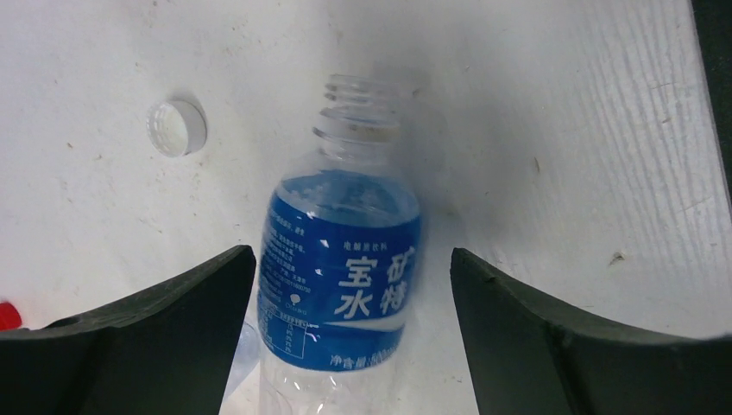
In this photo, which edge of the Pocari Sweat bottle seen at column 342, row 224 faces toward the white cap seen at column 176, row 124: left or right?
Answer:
Left
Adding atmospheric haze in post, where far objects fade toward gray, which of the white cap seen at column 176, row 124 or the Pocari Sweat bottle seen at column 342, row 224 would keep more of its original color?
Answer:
The Pocari Sweat bottle
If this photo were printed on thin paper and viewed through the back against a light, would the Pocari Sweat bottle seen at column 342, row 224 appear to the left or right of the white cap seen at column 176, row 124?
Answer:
Left
